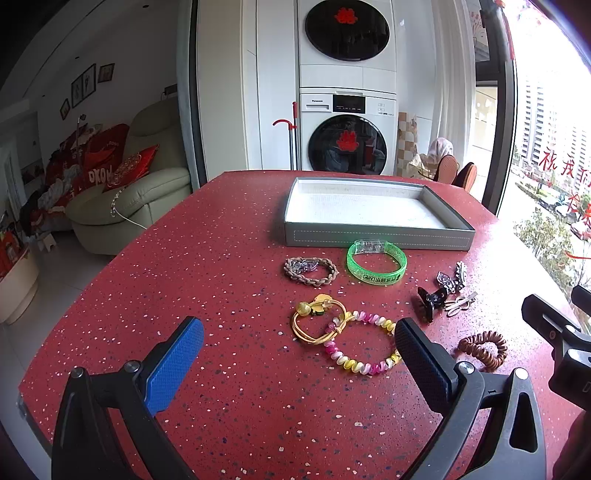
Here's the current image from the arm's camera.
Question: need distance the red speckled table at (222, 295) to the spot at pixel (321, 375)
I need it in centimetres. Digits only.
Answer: 13.3

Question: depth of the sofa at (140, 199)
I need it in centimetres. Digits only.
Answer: 85.4

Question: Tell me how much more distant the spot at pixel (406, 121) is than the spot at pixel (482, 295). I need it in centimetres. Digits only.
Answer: 96.4

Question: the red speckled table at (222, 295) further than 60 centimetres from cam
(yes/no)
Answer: no

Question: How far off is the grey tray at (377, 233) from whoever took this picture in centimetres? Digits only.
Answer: 28.3

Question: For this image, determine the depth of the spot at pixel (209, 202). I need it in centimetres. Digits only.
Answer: 46.4

